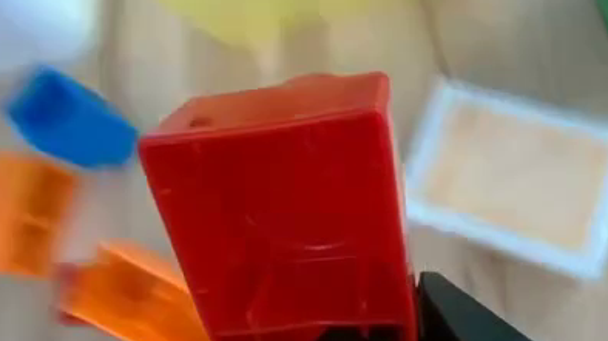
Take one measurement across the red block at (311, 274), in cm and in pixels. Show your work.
Real span ~ 3.2 cm
Edge pixels: (191, 290), (406, 263)
Apparent span = sqrt((406 - 191)**2 + (290 - 263)**2) = 217 px
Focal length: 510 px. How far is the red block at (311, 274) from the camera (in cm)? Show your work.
Distance = focal length * real span / apparent span = 510 * 3.2 / 217 = 7.5 cm
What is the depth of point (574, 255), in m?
0.206
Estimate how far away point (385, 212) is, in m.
0.071
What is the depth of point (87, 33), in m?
0.299
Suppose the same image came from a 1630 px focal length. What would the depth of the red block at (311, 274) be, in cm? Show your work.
Distance = focal length * real span / apparent span = 1630 * 3.2 / 217 = 24.0 cm
